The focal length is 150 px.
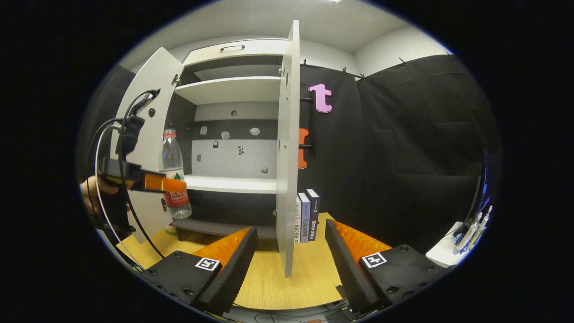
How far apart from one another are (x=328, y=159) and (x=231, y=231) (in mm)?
832

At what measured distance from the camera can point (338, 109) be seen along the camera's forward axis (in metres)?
1.020

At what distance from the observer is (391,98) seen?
2.453ft

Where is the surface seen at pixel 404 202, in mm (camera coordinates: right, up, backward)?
(791, -285, -701)

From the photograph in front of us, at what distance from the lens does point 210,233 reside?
18.77 inches

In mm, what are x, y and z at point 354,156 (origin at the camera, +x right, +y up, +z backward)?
(534, 74, -1054)

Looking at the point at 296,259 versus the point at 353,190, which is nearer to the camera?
the point at 296,259

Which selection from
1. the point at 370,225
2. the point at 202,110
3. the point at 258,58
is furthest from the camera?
the point at 370,225

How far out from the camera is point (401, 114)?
2.314 feet

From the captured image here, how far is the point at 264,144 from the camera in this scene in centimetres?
79.2

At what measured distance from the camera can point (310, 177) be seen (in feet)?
3.321

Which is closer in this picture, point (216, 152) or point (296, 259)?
point (296, 259)

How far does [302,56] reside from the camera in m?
1.078

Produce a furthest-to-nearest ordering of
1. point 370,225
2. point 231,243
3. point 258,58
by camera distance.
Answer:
point 370,225 > point 258,58 > point 231,243

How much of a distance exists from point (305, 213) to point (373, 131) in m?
0.877

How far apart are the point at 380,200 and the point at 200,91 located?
53.73 inches

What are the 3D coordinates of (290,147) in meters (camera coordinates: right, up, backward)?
(0.005, 0.033, -0.238)

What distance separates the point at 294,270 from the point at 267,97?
37.81 inches

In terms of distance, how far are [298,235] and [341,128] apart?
90.3 cm

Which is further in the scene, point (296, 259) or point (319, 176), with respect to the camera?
point (319, 176)

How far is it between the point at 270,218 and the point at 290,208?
47.2 centimetres

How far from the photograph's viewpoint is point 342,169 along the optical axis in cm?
104.8

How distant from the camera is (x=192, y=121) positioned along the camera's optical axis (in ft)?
2.166
